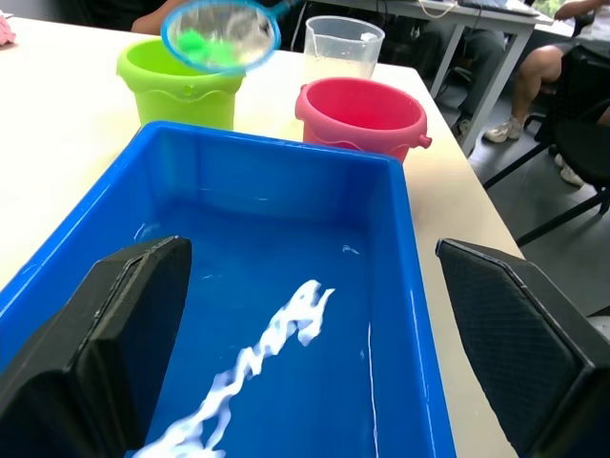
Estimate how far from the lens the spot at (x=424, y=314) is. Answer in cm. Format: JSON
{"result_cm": 16.8}

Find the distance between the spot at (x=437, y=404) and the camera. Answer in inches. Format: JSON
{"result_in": 5.4}

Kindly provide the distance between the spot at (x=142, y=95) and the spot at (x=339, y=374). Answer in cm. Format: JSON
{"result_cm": 26.3}

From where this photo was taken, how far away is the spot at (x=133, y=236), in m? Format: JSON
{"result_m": 0.249}

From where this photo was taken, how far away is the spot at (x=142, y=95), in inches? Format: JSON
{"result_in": 12.0}

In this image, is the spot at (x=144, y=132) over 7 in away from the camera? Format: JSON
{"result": true}

